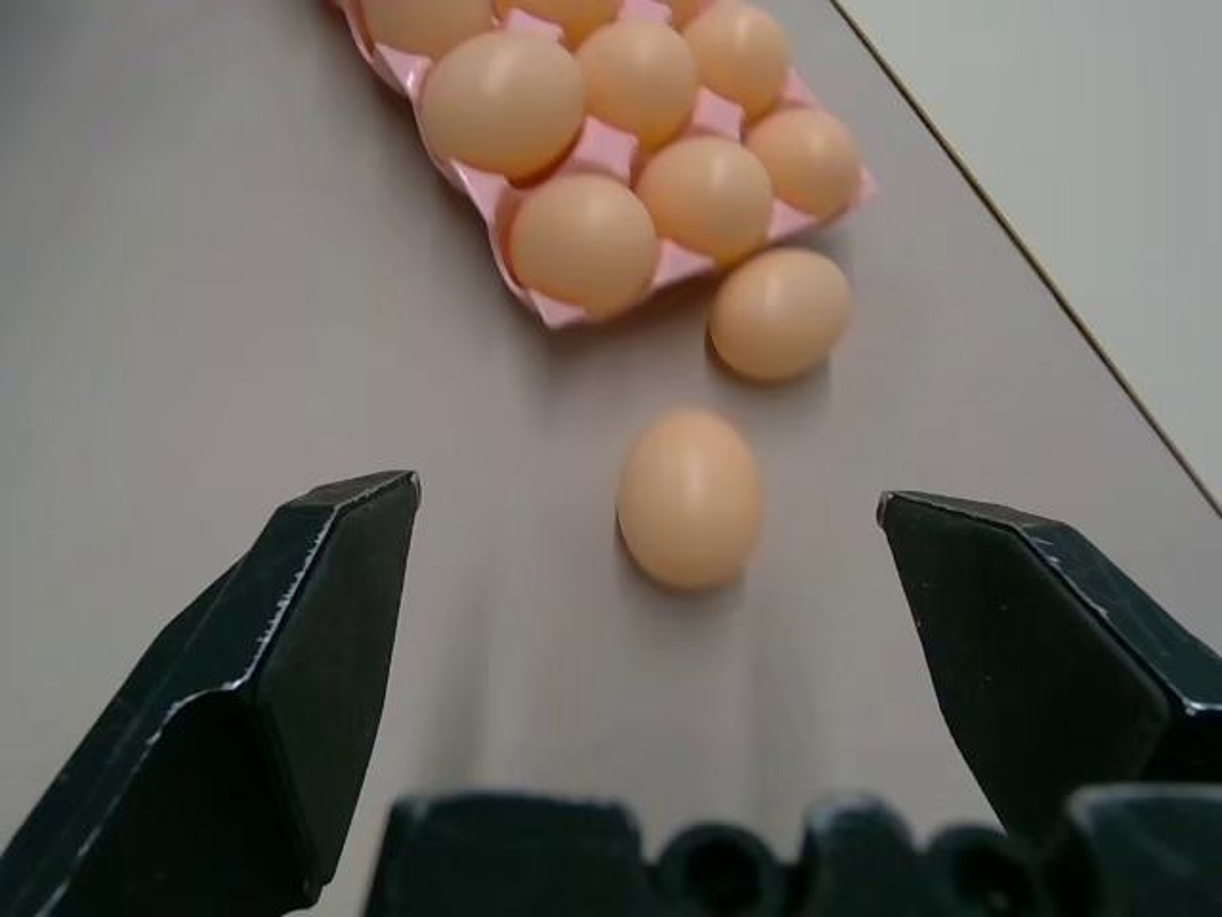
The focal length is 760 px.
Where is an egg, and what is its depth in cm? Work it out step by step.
Pixel: (690, 505)
Endpoints: (691, 409), (691, 589)
Size in pixels = 589 - 409 = 180 px
Real size ~ 4.7 cm
Distance = focal length * real size / size in pixels = 760 * 4.7 / 180 = 19.8 cm
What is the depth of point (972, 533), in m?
0.081
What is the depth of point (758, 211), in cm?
22.5
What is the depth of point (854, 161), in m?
0.243
